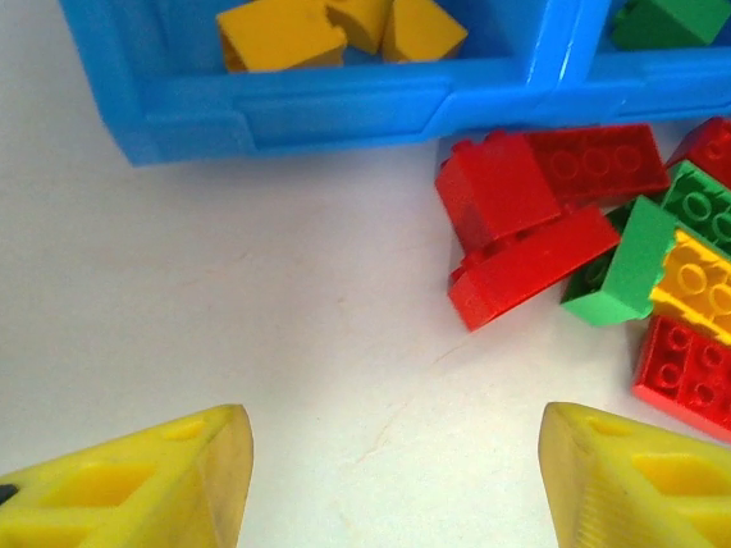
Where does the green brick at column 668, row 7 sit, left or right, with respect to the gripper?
Right.

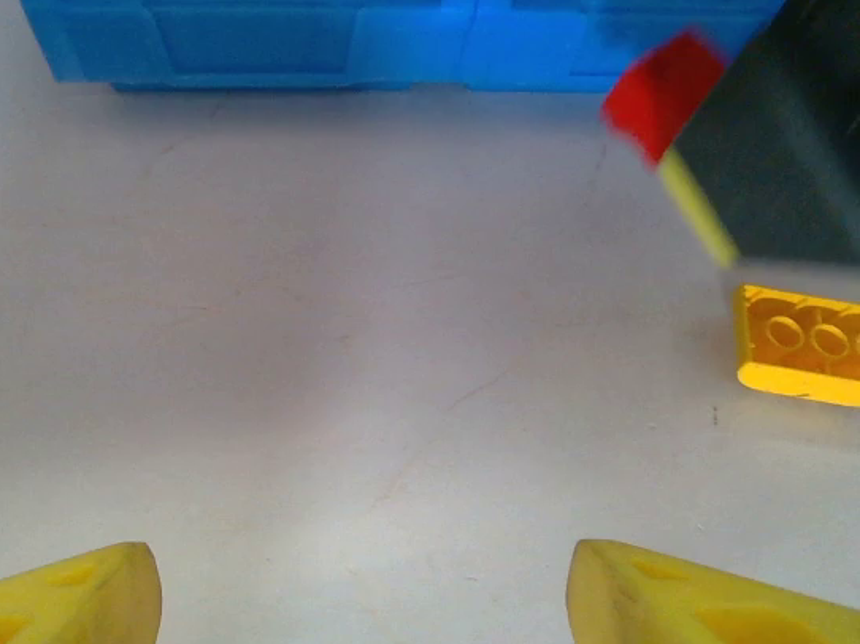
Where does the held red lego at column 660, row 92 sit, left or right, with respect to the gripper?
Right.

